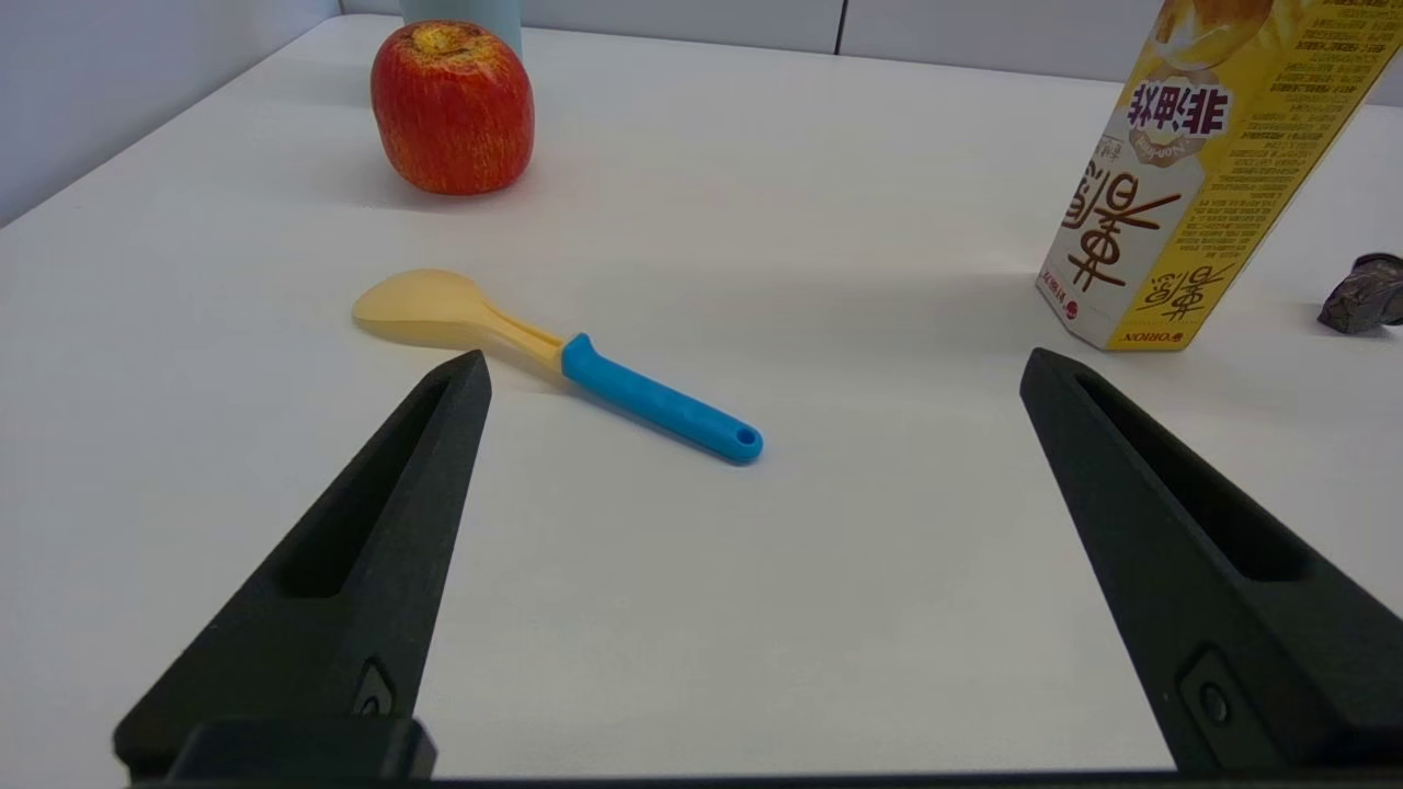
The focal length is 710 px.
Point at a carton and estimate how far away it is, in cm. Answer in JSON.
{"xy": [1196, 174], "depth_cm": 25.2}
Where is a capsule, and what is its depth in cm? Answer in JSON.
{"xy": [1362, 295], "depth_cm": 31.7}
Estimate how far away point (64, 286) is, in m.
0.286
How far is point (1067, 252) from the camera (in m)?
0.309
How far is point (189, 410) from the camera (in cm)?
24.0
